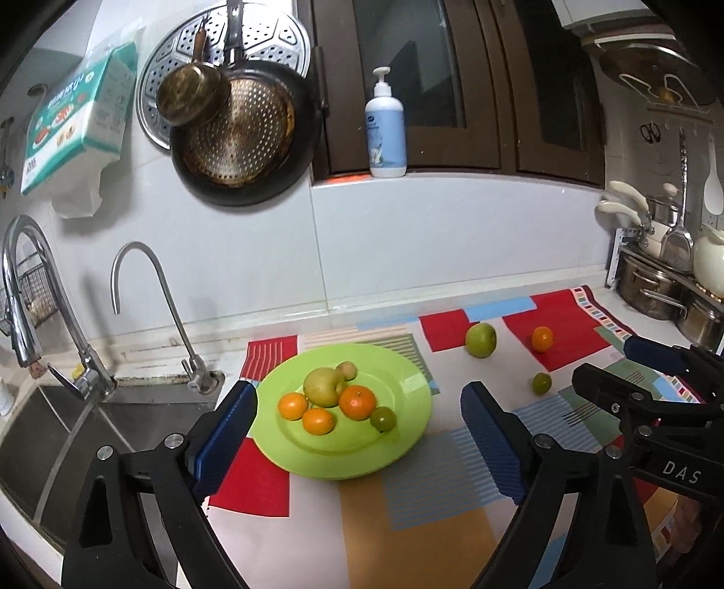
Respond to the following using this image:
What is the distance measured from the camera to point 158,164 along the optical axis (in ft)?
1.027

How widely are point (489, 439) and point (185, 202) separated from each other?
46.8 cm

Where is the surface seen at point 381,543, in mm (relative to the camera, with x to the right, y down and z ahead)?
(19, 201, 174)

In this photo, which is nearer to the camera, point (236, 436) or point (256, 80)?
point (236, 436)

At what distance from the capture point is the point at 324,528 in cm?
19.1

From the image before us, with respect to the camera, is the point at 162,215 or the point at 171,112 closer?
the point at 171,112

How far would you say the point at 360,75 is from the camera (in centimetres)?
35.5

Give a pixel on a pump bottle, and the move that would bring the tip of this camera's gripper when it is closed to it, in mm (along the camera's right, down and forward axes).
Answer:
[386, 127], offset (41, -305, 224)

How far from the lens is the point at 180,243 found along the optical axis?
0.381 meters

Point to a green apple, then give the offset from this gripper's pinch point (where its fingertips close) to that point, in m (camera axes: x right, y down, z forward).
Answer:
(481, 340), offset (0.173, 0.011, 0.235)

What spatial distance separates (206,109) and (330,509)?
46.7 cm

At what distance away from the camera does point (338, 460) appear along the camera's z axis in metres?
0.251

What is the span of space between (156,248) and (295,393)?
0.343 m

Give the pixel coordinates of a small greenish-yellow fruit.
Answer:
(542, 383)

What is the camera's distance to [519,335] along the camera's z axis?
414 millimetres

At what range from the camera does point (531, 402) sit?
29.0 centimetres

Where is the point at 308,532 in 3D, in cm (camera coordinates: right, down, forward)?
(-4.5, 20.2, 18.7)

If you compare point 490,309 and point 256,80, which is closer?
point 256,80

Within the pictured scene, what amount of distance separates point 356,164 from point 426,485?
0.470m

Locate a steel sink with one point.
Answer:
(54, 431)

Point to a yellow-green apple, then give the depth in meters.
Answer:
(322,386), 0.308 meters

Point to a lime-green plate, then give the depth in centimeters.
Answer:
(407, 385), 33.3 centimeters

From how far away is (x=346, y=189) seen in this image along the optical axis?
0.387m
